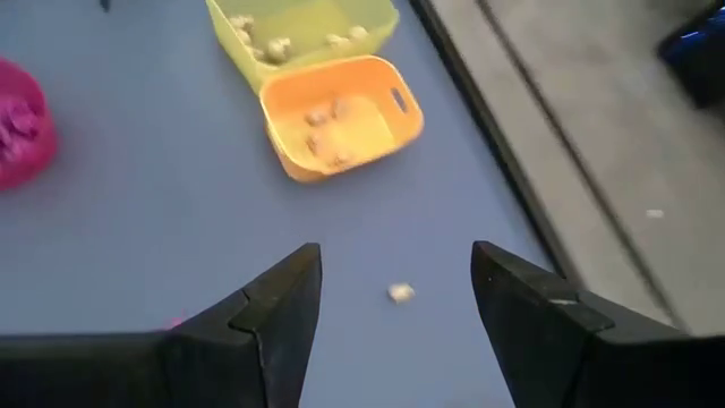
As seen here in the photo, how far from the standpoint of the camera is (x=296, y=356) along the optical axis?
78 mm

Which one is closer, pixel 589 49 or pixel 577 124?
pixel 577 124

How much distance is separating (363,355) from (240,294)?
0.992 feet

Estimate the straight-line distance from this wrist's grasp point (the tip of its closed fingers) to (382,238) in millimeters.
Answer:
285

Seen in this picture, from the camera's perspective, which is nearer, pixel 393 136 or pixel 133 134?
pixel 133 134

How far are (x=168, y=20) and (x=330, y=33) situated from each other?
0.188 metres

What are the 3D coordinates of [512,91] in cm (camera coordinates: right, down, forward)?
(74.2, -54.6, 179.1)

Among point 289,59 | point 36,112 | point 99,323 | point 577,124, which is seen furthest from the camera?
point 577,124

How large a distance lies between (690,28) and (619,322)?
2834 mm

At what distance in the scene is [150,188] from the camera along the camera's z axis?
34.5 centimetres

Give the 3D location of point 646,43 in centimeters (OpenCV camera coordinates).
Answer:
(177.0, -98.8, 225.9)

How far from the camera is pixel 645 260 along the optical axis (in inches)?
65.04

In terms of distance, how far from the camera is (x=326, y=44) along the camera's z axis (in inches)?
18.15

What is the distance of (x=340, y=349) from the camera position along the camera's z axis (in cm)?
34.3

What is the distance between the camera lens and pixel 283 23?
45.5 centimetres

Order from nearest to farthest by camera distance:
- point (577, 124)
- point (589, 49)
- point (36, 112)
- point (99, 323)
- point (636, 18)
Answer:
point (99, 323) < point (36, 112) < point (577, 124) < point (589, 49) < point (636, 18)

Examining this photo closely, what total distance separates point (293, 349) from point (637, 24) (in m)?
3.059

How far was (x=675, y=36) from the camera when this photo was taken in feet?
6.910

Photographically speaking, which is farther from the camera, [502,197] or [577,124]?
[577,124]

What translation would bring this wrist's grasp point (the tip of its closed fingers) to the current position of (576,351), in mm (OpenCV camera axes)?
(27, 7, -46)

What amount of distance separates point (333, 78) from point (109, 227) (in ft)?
0.857

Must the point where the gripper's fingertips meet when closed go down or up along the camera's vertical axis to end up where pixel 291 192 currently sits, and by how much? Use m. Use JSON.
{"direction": "up", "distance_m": 0.030}

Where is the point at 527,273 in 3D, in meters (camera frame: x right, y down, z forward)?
(0.037, 0.016, 0.082)

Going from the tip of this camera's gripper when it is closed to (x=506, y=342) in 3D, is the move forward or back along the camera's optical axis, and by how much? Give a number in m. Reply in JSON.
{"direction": "back", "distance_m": 0.023}

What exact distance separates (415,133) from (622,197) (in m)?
1.822

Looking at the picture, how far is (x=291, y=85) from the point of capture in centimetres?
37.7

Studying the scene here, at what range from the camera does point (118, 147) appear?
350mm
